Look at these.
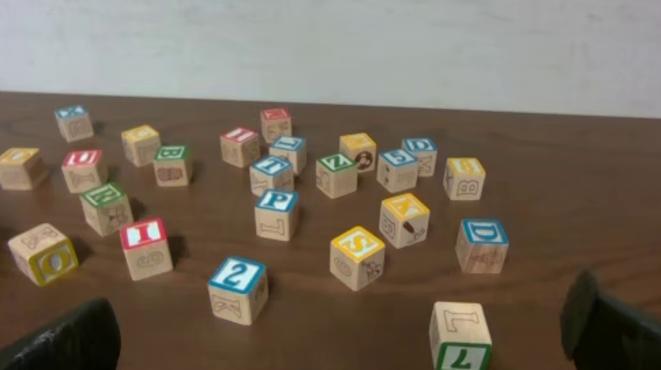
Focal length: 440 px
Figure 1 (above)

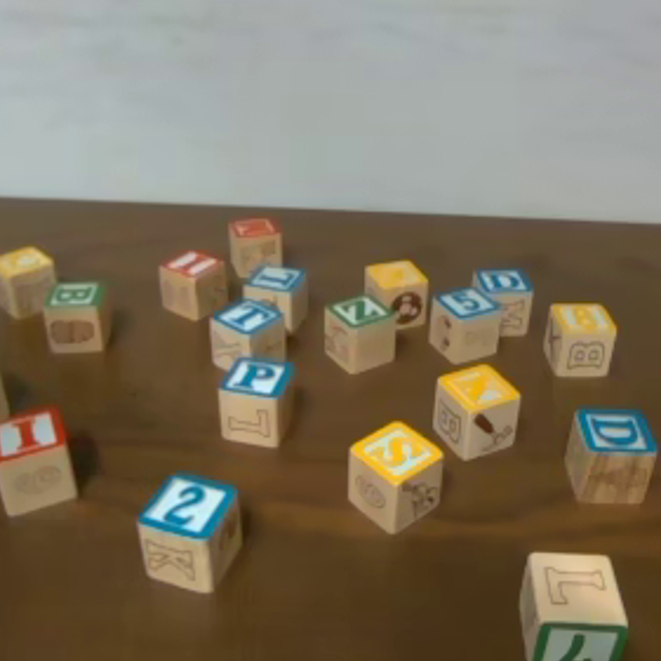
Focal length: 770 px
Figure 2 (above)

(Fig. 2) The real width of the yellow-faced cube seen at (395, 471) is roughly 5 cm.
